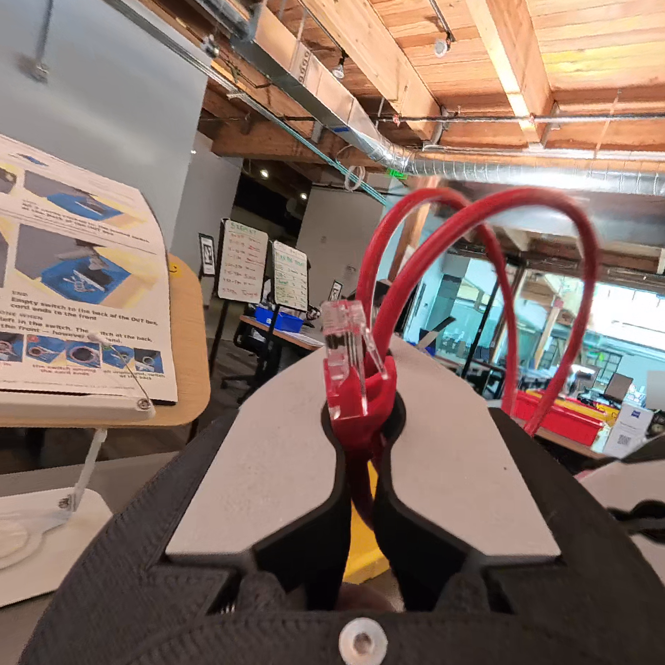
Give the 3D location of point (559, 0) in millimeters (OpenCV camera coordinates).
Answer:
(1622, -2284, 2876)

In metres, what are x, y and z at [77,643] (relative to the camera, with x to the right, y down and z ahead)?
(-0.034, 0.042, 0.051)

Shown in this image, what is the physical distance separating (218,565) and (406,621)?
0.101ft

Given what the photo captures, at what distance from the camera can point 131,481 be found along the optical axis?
560mm

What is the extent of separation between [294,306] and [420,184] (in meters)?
3.490

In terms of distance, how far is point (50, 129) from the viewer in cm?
387.3

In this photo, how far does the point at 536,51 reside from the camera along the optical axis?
3305mm

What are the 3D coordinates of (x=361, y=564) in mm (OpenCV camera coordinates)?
(36, 263, 411)

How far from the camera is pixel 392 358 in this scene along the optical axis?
0.105m

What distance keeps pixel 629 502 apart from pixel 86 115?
4924mm

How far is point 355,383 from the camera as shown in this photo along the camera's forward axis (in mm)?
87

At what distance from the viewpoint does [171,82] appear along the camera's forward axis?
14.669ft

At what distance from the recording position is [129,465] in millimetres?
598

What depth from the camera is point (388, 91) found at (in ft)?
13.138

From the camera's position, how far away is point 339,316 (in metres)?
0.090
